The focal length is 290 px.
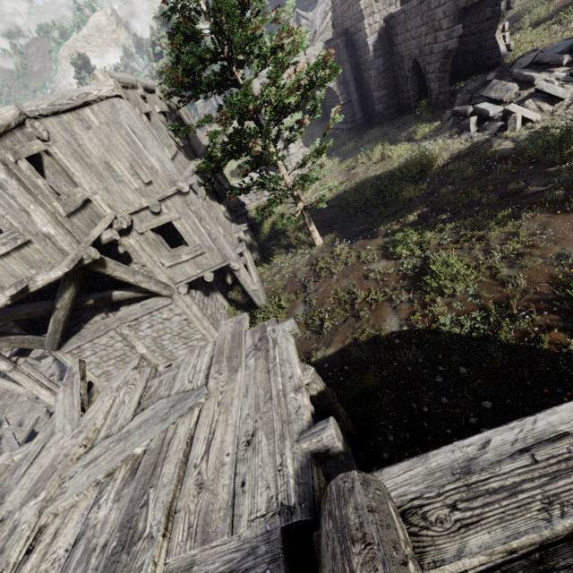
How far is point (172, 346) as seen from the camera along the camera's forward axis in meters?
10.8

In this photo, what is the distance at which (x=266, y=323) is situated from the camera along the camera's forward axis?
166 inches

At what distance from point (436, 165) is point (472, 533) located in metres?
13.4

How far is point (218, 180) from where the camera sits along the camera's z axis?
13.5 m

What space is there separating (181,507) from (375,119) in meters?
23.8

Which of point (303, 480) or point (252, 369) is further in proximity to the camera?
point (252, 369)

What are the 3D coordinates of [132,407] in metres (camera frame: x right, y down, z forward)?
(-1.98, 1.56, 3.70)

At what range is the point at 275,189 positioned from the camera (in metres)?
12.2

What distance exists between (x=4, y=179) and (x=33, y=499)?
587 centimetres

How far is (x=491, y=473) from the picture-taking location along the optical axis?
160 centimetres

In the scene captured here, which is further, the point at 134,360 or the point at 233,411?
the point at 134,360

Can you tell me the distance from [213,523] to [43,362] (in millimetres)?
22925

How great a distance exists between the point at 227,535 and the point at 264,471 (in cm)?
44

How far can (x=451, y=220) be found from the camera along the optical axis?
9.02m

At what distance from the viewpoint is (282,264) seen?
13.8 meters

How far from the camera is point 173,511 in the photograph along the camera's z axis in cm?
220

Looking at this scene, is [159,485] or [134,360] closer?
[159,485]

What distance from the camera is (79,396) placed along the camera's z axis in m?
4.31

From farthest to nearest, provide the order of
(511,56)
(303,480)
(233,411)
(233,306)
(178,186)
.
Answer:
(511,56)
(233,306)
(178,186)
(233,411)
(303,480)

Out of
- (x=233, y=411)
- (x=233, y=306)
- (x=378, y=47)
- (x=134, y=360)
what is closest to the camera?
(x=233, y=411)

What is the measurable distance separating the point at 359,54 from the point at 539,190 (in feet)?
55.2

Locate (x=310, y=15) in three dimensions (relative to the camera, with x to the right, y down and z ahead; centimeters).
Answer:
(234, -2666, 2820)

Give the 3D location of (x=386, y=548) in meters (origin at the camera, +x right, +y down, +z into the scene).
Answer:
(0.44, 1.15, 1.26)
